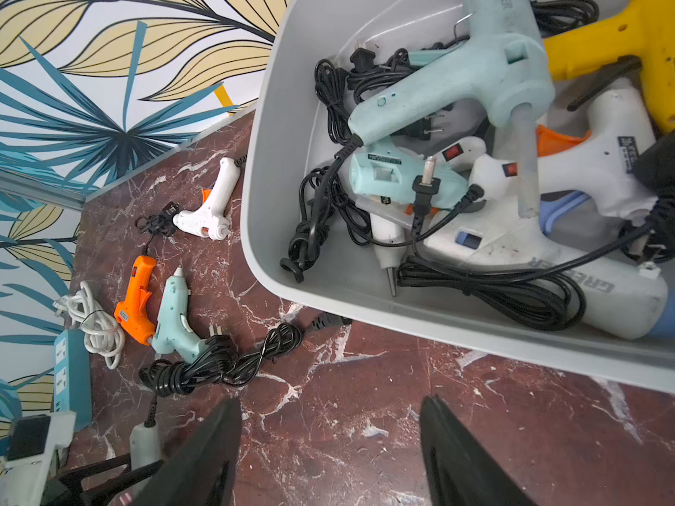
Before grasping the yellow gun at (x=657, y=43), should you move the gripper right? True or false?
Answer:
True
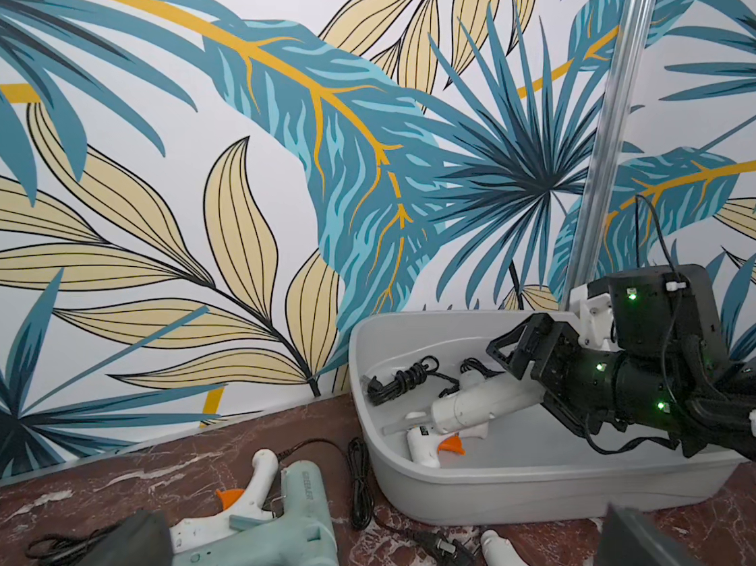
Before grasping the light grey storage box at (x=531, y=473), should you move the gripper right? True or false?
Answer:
True
